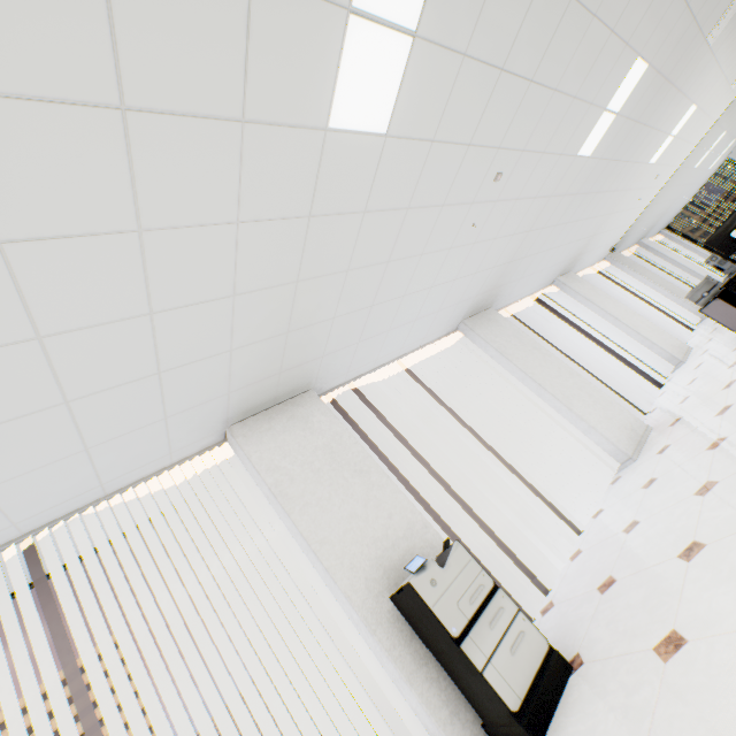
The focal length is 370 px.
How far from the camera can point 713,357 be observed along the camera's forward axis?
583 cm

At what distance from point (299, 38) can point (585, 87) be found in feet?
11.1

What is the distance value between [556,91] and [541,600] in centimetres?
477

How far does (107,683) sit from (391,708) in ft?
367

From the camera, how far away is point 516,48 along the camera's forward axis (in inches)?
103

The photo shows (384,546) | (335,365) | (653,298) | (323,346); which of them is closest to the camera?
(384,546)

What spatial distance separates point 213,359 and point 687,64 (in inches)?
284

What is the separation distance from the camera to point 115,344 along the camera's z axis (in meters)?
2.06

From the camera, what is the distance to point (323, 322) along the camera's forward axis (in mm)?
3305

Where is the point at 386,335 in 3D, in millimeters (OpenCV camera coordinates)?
(226, -391, 4387)

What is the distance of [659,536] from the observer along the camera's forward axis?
2.80 m

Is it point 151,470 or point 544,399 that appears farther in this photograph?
point 544,399

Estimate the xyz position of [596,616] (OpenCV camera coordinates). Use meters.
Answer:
(1.62, 1.77, 2.61)

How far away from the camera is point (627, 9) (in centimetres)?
320

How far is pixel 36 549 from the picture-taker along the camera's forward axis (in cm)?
277

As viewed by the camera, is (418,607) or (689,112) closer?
(418,607)

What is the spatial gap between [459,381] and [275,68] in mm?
5342

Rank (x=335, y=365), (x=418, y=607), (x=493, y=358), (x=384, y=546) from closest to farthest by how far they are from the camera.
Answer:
(x=418, y=607) → (x=384, y=546) → (x=335, y=365) → (x=493, y=358)

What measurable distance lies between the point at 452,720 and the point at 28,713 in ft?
379

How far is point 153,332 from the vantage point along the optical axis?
7.14 feet

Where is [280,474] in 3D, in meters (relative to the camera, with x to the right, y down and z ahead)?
(-0.77, 0.94, 3.24)

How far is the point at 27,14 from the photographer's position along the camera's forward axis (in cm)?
111

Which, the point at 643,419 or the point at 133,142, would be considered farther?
the point at 643,419
